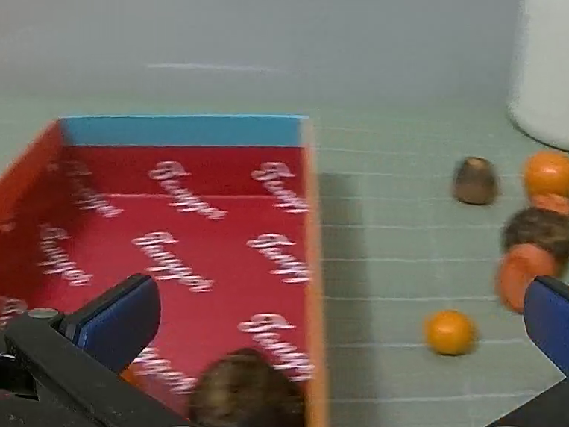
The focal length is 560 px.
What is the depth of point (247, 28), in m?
0.539
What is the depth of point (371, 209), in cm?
36.4
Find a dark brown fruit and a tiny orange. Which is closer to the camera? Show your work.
Dark brown fruit: at (475, 184), depth ~ 36.5 cm
Tiny orange: at (450, 332), depth ~ 24.1 cm
Comparison: 24.1 < 36.5
Closer: tiny orange
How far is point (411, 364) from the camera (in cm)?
24.3
